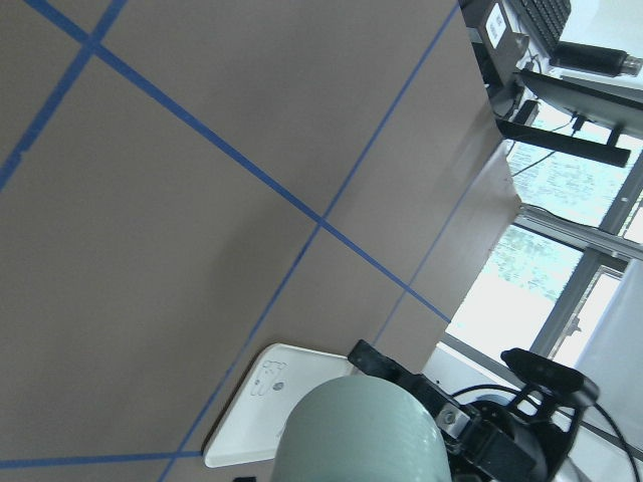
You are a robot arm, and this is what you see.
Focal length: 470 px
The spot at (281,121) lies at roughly 22.6 inches from the camera.
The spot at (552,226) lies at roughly 50.4 inches from the camera.
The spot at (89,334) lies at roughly 19.7 inches from the camera.
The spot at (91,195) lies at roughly 17.1 inches from the camera.
